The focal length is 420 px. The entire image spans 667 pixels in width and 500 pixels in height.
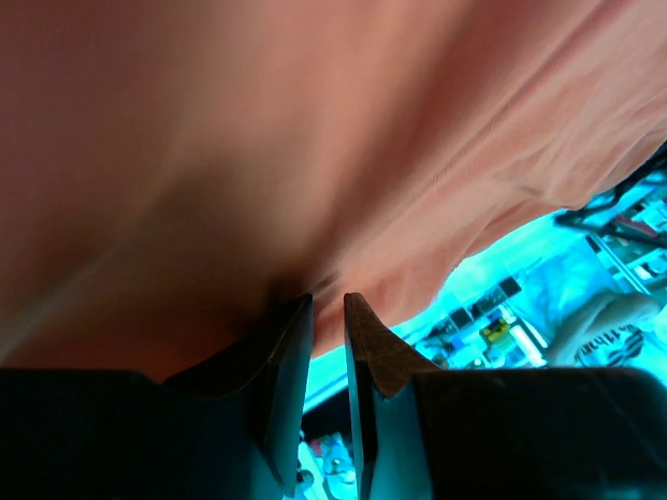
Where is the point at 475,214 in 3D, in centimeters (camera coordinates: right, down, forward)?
(7.0, -1.8, 20.7)

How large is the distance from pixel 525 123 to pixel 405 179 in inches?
2.68

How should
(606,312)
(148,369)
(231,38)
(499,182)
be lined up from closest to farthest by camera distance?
(231,38) < (148,369) < (499,182) < (606,312)

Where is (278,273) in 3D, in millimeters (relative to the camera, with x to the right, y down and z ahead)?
(-17, 7, 132)

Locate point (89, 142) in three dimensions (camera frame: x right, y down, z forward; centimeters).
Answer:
(-4.2, -1.9, 7.3)

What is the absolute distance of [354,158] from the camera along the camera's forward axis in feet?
0.382

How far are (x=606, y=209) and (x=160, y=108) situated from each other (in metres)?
0.341

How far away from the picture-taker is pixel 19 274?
0.083m

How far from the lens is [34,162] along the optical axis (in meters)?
0.071

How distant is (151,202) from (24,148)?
0.081ft

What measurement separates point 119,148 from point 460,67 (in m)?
0.091

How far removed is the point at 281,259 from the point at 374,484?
0.073m

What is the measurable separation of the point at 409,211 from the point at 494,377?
12.7cm

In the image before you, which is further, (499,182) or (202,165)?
(499,182)

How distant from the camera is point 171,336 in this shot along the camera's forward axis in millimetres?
123

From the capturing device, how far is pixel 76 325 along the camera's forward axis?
102 mm

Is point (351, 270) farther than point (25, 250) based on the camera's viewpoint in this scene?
Yes

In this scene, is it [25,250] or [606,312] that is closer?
[25,250]

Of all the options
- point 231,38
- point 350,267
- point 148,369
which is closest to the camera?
point 231,38

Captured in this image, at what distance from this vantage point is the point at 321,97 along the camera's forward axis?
94 millimetres

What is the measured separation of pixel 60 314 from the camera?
97mm

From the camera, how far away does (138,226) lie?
0.302ft

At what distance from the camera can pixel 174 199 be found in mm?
92
